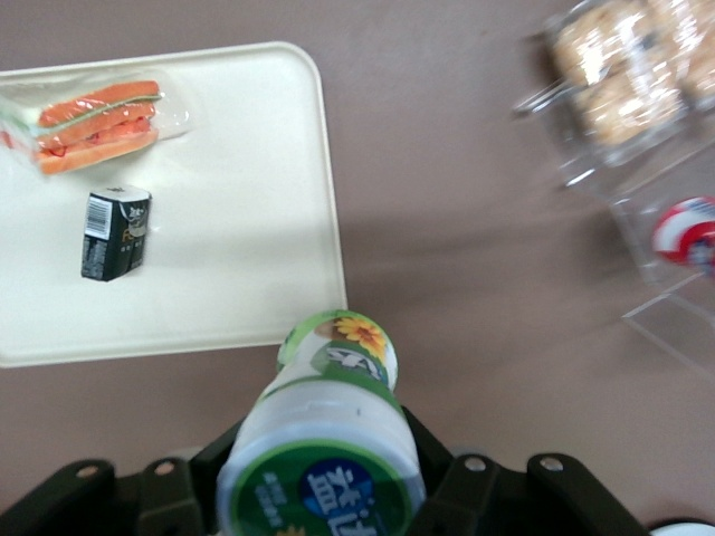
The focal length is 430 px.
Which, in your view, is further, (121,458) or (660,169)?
(121,458)

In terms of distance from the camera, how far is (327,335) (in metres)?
0.160

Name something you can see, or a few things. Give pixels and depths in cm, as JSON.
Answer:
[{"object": "green gum", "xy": [324, 447], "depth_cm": 9.8}]

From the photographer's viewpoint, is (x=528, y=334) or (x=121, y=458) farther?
(x=121, y=458)

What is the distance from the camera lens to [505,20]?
34.7cm

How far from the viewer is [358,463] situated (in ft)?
0.326

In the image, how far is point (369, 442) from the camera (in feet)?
0.327

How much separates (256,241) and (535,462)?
33.6 centimetres

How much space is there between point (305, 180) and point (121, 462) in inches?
14.84

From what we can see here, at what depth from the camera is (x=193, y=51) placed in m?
0.351

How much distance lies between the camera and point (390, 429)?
0.347 ft

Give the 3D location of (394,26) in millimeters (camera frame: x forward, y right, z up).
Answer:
(349, 27, 198)

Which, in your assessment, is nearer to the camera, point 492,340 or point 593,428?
point 492,340

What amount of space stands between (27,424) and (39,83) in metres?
0.352

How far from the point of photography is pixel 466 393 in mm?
448

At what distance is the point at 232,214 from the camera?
15.40 inches

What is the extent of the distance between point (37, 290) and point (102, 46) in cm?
23.7

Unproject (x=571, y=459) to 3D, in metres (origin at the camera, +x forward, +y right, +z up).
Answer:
(0.102, 0.050, -0.046)
